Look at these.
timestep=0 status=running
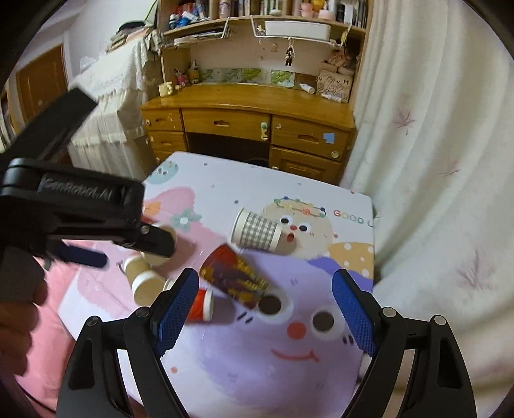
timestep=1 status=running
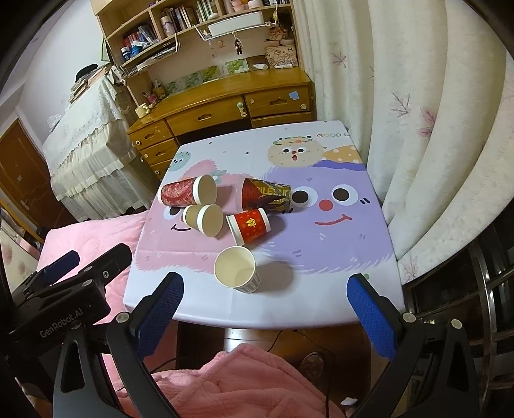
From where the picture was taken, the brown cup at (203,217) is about 47 centimetres away.
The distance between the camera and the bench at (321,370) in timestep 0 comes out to 29 centimetres.
